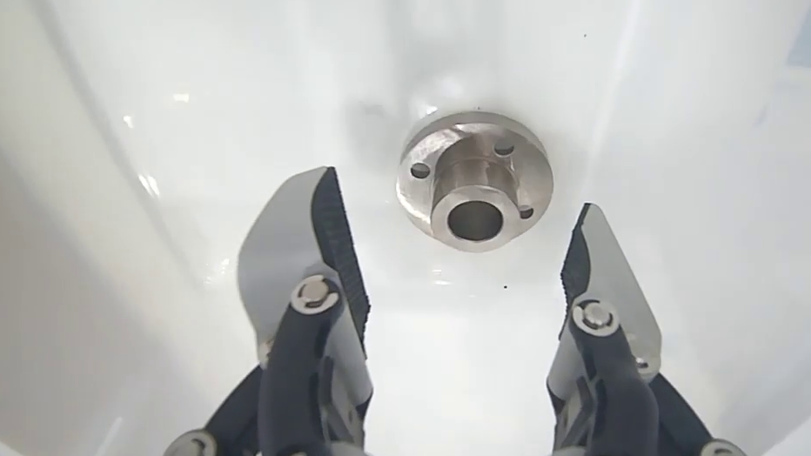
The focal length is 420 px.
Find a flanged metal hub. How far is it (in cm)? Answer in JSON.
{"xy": [474, 183], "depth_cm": 13.3}
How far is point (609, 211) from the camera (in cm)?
16.9
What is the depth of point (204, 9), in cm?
11.9
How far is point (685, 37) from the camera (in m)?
0.123
